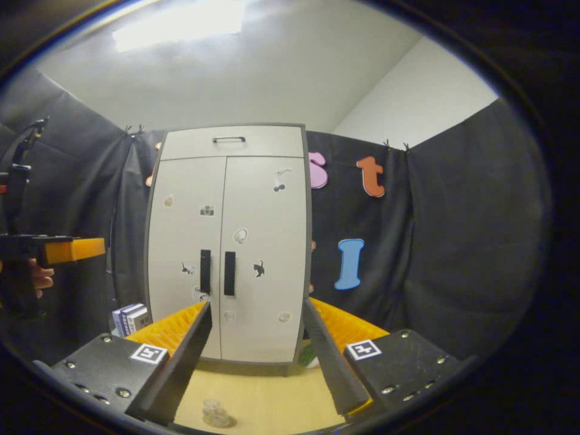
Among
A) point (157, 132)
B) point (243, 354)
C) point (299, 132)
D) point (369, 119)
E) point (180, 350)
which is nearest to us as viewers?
point (180, 350)

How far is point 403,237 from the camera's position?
105.0 cm

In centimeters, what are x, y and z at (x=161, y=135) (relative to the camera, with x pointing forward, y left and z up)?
(85.2, 72.6, 56.8)

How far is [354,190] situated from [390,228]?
33.5 cm

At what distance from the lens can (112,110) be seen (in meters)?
1.351

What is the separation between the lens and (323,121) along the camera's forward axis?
99.12 inches

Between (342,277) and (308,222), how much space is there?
0.568 meters

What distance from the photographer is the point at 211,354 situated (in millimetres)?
447

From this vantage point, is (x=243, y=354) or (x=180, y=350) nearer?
(x=180, y=350)

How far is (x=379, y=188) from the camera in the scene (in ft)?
3.503

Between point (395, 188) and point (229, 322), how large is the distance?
3.891 ft

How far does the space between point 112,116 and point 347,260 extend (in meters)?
3.340

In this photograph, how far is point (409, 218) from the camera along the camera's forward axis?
3.522ft

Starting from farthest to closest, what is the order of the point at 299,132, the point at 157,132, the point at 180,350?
the point at 157,132, the point at 299,132, the point at 180,350

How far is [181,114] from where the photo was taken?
1968mm

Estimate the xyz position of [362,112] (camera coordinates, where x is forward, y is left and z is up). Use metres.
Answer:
(1.914, -0.943, 1.416)

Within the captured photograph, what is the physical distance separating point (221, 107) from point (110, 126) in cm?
183.4

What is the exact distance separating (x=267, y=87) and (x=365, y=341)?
246.7cm

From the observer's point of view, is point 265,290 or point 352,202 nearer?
point 265,290

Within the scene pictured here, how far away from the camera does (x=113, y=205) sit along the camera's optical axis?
69.2 cm

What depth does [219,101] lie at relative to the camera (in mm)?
1888

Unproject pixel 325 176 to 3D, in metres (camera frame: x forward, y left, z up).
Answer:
(1.018, -0.197, 0.252)

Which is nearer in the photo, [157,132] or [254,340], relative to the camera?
[254,340]
